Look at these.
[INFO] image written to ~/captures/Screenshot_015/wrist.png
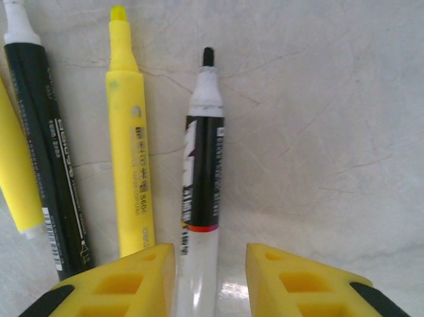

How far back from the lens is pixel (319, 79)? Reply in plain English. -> Close to 10.0 cm.
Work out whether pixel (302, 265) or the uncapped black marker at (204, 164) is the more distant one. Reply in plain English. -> Probably the uncapped black marker at (204, 164).
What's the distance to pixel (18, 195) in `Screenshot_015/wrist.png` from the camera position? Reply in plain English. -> 11.4 cm or so.
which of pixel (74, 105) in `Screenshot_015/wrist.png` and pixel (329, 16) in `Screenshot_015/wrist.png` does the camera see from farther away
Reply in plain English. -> Pixel (74, 105) in `Screenshot_015/wrist.png` lies farther out.
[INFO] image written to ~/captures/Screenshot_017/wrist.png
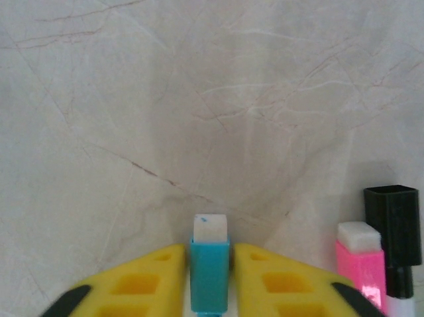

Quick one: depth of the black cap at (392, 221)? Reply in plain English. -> Somewhere near 8.0 cm.
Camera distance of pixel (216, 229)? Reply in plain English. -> Somewhere near 8.6 cm.
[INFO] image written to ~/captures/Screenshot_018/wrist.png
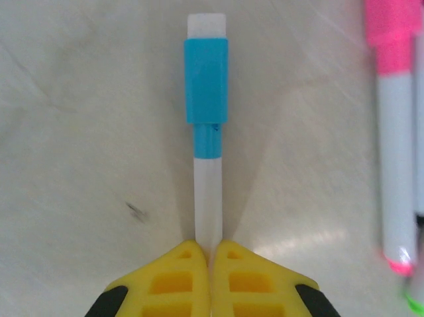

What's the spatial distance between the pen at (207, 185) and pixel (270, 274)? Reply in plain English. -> Looks like 3.1 cm.
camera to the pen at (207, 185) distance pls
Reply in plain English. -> I'd say 8.2 cm.
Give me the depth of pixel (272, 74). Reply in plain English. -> Maybe 8.6 cm.
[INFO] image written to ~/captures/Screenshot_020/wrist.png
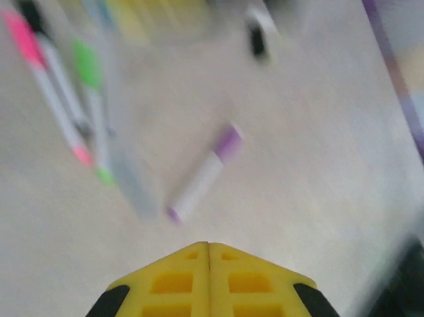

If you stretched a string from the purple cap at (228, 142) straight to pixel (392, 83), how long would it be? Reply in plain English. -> approx 40.1 cm
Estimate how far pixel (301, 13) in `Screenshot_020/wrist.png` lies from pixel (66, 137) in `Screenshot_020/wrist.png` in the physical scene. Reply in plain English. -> It comes to 35.0 cm.
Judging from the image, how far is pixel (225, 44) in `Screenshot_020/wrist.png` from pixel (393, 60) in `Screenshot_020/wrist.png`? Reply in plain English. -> Best guess: 42.4 cm.
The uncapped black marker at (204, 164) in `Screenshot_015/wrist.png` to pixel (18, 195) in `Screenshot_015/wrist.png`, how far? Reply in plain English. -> Close to 8.5 cm.
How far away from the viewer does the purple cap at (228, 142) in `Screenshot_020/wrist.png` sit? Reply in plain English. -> It's roughly 27.0 cm from the lens.
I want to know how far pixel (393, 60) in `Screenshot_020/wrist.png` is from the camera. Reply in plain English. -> 51.3 cm, roughly.
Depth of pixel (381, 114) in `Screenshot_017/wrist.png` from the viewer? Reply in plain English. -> Around 8.8 cm.
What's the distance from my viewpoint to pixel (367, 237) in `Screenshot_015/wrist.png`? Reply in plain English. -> Roughly 10.5 cm.
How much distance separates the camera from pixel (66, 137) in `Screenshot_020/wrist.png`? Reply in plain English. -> Roughly 19.5 cm.
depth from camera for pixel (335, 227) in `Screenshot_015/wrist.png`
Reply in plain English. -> Its depth is about 10.7 cm.
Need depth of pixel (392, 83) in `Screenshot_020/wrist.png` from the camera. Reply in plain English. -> About 47.7 cm.
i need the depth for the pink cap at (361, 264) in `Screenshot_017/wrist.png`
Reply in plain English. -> About 7.9 cm.
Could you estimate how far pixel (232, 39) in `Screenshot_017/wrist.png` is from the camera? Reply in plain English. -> Its depth is about 8.9 cm.
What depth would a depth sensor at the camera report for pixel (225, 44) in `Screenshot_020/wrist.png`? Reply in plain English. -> Its depth is about 28.7 cm.
